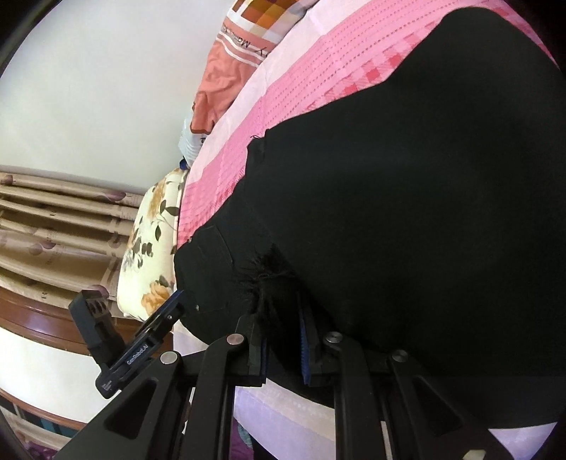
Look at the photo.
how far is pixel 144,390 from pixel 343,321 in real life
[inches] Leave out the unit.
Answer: 3.5
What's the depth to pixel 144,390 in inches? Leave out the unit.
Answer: 1.9
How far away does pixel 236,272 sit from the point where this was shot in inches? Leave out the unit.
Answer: 9.3
